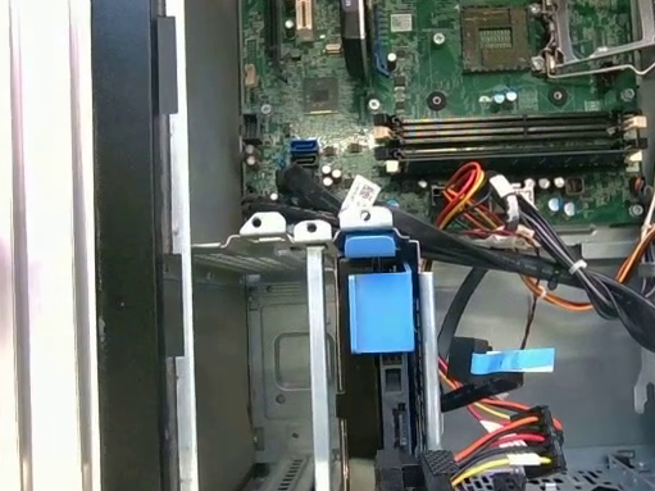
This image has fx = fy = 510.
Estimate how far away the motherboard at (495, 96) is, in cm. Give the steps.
Physical size ≈ 24.3 cm
Edge pixels: (242, 96), (637, 96)
Apparent size = 637 - 242 = 395 px
Distance from the camera = focal length × physical size / apparent size = 510 × 24.3 / 395 = 31.4 cm
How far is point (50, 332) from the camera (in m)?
0.327
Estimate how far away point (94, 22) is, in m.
0.154
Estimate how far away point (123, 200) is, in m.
0.152
